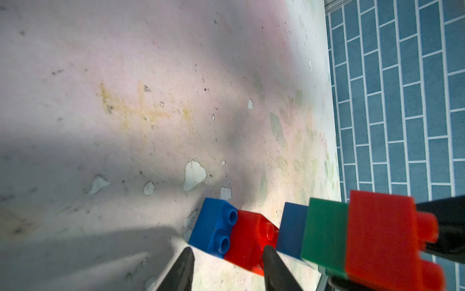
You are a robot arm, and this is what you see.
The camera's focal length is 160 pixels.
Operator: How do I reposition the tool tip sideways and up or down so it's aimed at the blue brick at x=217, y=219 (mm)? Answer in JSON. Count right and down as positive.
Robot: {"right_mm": -6, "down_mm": -10}
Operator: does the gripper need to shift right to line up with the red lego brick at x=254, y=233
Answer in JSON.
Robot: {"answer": true}
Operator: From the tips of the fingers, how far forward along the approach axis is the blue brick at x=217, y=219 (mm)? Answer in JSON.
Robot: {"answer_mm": 10}
